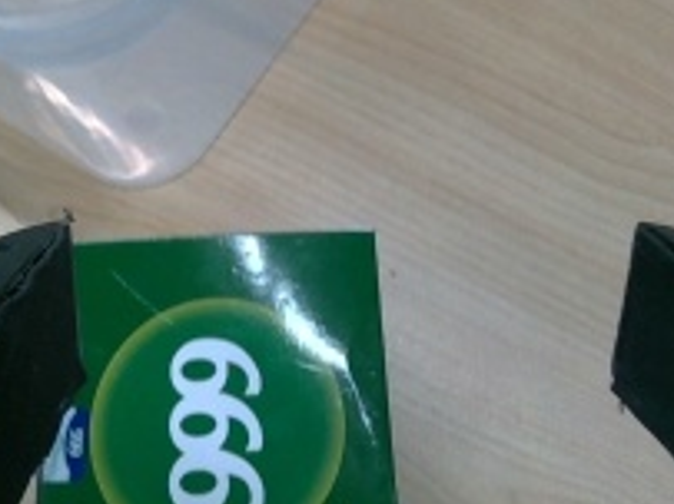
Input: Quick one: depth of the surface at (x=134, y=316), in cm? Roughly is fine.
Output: 16 cm
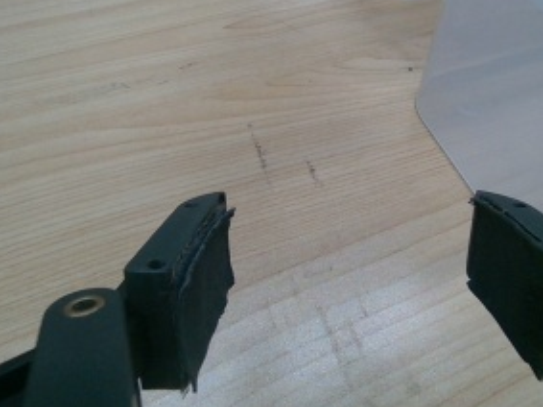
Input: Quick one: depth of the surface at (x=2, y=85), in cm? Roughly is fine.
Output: 24 cm
